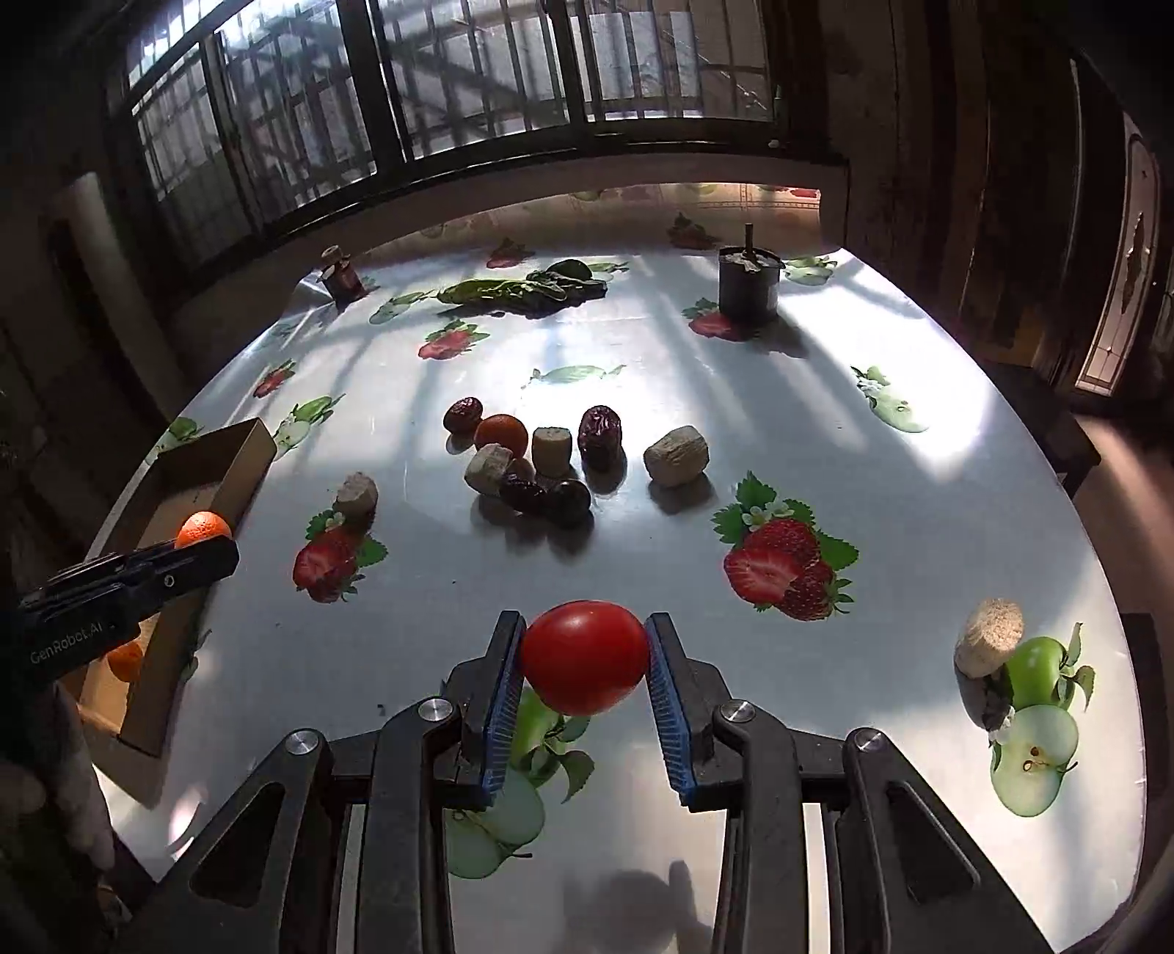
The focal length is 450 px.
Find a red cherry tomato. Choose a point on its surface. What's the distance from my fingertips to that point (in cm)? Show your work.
Where the fingertips would meet: pixel (583, 630), depth ~ 12.9 cm
Red cherry tomato: pixel (585, 654), depth ~ 10.0 cm
Forward = object depth - fingertip depth = 10.0 - 12.9 = -2.9 cm
Right of the fingertips ~ 0.0 cm
Down from the fingertips ~ -0.2 cm
Straight-line distance = sqrt(forward**2 + right**2 + down**2) = sqrt((-2.9)**2 + 0.0**2 + (-0.2)**2) = 2.9 cm
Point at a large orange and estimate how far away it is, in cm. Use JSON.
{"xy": [205, 525], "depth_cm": 16.3}
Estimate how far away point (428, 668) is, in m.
0.196
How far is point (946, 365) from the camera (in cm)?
24.4
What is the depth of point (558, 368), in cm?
34.7
